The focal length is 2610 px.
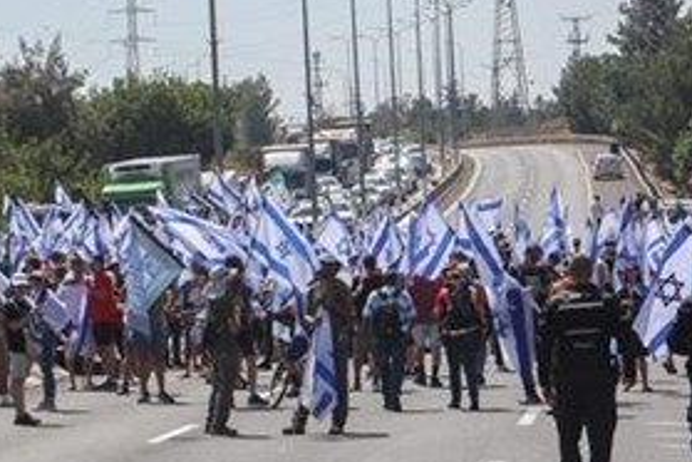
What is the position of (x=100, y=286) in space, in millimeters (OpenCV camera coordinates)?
(-3129, 714, 33239)

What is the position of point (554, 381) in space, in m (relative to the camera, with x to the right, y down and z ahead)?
(1.34, 0.97, 17.01)

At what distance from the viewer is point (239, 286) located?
25.4 metres

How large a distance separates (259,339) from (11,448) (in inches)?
405

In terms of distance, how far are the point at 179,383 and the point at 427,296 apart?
13.0 feet

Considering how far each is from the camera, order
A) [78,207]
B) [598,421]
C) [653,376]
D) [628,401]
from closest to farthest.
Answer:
1. [598,421]
2. [628,401]
3. [653,376]
4. [78,207]

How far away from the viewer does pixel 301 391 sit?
25.1 meters

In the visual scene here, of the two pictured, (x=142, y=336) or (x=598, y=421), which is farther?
(x=142, y=336)

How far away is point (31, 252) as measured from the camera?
43.1 metres

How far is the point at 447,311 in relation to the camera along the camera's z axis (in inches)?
1113

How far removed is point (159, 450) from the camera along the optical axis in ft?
76.4

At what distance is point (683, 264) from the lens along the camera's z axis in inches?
1260

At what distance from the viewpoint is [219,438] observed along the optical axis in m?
24.7

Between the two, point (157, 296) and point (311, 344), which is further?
point (157, 296)

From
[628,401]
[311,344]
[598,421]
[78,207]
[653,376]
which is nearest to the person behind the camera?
[598,421]

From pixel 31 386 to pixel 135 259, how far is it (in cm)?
444

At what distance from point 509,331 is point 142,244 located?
4613mm

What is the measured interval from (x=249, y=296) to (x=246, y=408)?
61.3 inches

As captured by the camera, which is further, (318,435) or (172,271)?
(172,271)

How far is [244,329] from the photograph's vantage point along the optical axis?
28996mm

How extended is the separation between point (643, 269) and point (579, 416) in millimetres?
19467

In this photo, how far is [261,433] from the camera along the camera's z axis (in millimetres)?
25369

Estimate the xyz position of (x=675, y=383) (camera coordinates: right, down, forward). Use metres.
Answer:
(4.20, 1.94, 33.66)
